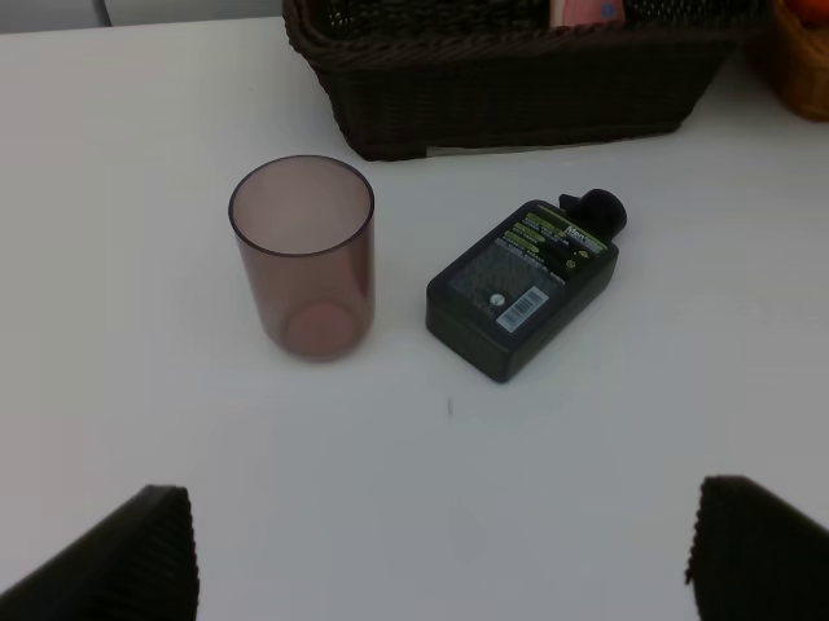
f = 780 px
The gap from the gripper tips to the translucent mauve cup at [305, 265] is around 0.251 m.
